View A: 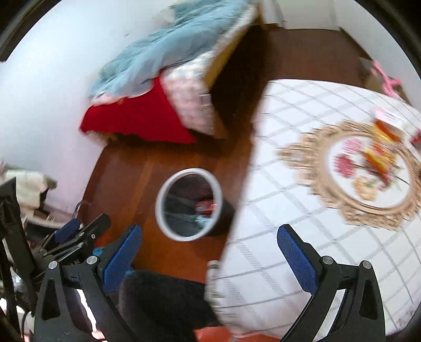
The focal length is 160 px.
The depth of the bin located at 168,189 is 59.8 cm.
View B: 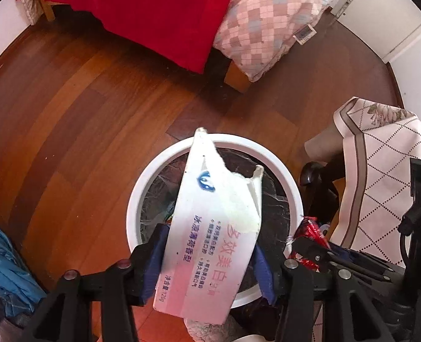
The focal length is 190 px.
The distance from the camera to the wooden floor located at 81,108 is 50.5 cm.
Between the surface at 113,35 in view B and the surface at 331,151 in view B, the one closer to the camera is the surface at 331,151 in view B.
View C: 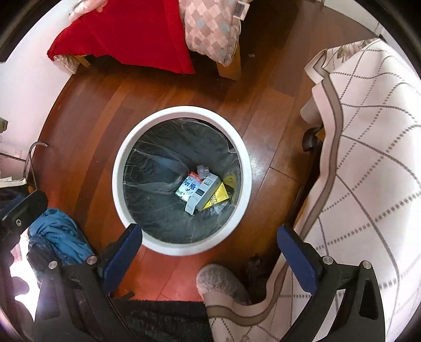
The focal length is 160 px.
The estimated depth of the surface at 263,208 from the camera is 47.3 cm.
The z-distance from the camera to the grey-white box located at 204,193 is 44.3 cm.
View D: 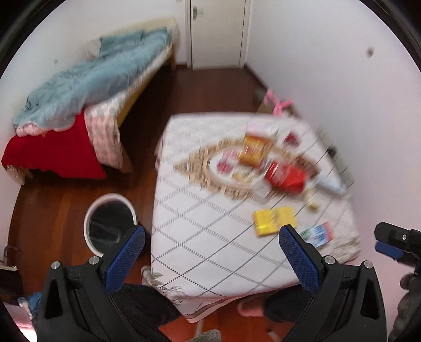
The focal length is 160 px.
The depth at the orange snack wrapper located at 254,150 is 44.0 cm.
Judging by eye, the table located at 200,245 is 31.5 cm from the camera.
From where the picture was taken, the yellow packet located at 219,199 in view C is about 46.7 cm away.
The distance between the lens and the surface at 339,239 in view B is 27.4 cm.
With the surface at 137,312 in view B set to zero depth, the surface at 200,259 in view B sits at -31.3 cm.
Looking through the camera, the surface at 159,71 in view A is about 55.3 cm away.
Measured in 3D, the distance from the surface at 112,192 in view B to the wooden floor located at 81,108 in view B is 32.3 cm.
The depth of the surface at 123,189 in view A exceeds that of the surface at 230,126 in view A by 23.8 cm.
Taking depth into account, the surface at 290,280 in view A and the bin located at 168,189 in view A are 50.7 cm apart.
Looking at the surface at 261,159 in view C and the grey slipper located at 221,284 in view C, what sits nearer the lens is the grey slipper located at 221,284 in view C.
